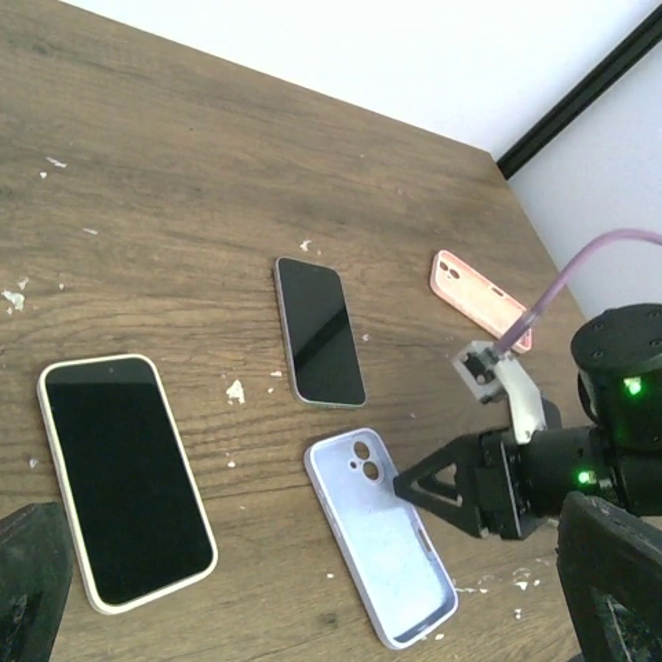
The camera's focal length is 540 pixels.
If you cut the photo in half but wanted to keep the part of the pink case near <457, 282>, which half would you throw away, right or left? Return JSON.
=> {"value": "left"}
When the pink case near <457, 282> is dragged toward the photo's centre, which side of it trails, left or right? Return JSON.
=> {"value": "right"}
